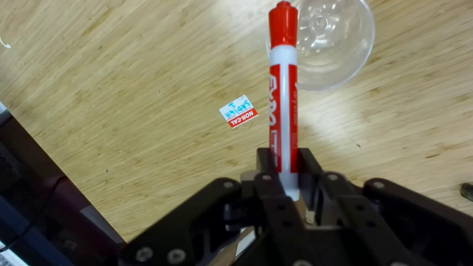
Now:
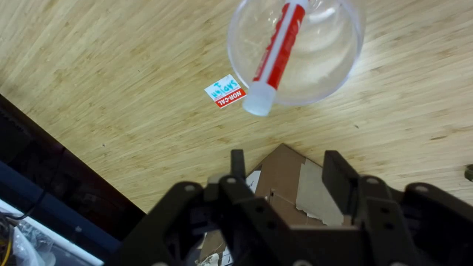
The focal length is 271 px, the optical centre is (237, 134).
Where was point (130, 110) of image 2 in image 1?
[143, 131]
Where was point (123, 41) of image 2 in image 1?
[149, 64]
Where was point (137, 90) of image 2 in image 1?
[154, 111]
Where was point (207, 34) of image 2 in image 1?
[228, 57]
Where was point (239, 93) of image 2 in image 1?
[251, 113]
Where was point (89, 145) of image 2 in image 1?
[91, 171]
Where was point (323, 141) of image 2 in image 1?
[328, 161]
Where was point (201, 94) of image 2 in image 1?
[215, 114]
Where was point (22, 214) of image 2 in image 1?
[3, 246]
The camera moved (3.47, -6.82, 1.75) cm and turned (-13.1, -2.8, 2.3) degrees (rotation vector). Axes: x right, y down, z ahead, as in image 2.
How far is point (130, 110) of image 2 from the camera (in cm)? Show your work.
In image 1: (143, 131)
Lens distortion: small
With the camera's turn undone = (143, 131) rotated by (13.1, 2.8, -2.3) degrees = (154, 72)
Shift in y = 72 - 110 = -38 px
Pixels from centre = 72 - 134 = -62 px
Depth = (focal length * move down - pixels from centre * move ahead) / shift = (271 * (-6.82) - (-62) * 1.75) / (-38) = (-1848.22 - (-108.5)) / (-38) = -1739.72 / (-38) = 45.8 cm
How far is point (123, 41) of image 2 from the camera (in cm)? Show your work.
In image 1: (149, 64)
Lens distortion: small
With the camera's turn undone = (149, 64) rotated by (13.1, 2.8, -2.3) degrees = (152, -2)
Shift in y = -2 - 41 = -43 px
Pixels from centre = -2 - 134 = -136 px
Depth = (focal length * move down - pixels from centre * move ahead) / shift = (271 * (-6.82) - (-136) * 1.75) / (-43) = (-1848.22 - (-238)) / (-43) = -1610.22 / (-43) = 37.4 cm
